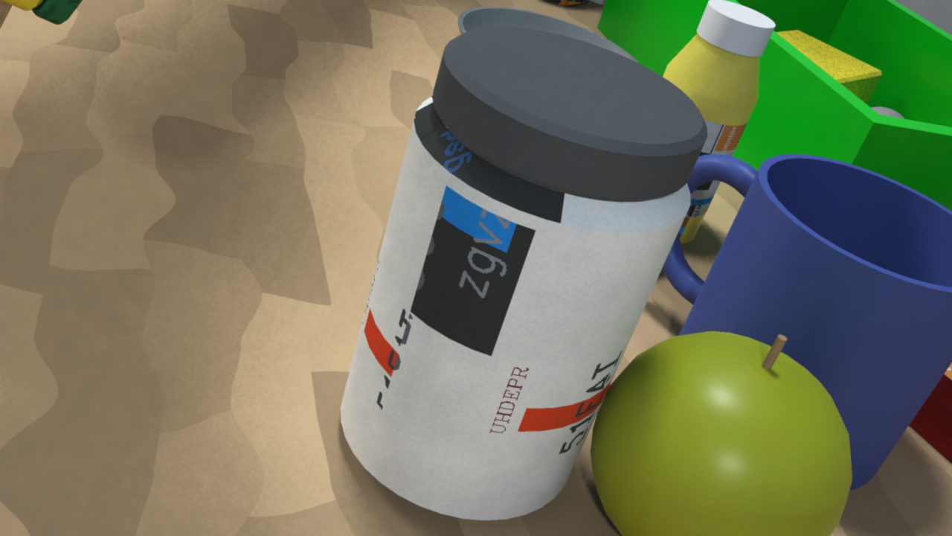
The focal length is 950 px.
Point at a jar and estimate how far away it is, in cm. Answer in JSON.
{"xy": [515, 267], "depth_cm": 21.7}
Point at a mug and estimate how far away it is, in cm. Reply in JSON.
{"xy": [831, 290], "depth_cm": 28.4}
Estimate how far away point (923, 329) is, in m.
0.283
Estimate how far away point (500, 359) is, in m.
0.230
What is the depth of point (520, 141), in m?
0.206
